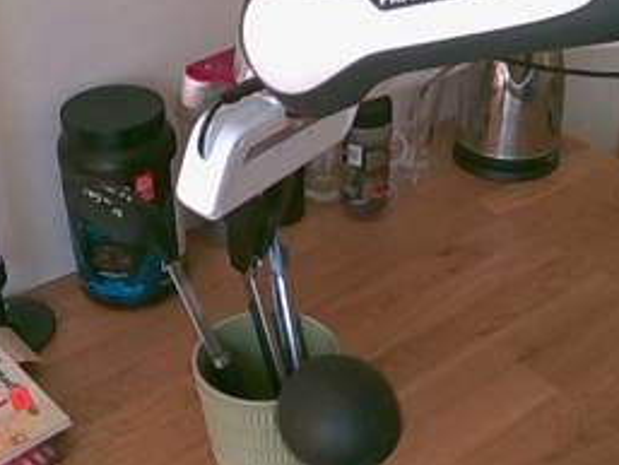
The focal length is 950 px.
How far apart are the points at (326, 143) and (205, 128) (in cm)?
16.7
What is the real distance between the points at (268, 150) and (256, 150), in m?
0.014
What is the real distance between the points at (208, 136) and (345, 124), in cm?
18.6
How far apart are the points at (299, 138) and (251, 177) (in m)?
0.062
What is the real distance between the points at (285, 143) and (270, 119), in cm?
4.4
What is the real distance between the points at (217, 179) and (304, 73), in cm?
15.4
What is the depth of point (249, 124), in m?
0.667
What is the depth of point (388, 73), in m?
0.517
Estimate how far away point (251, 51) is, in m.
0.562
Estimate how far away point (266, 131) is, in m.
0.691
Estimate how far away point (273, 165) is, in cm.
72.8
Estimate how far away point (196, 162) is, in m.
0.674
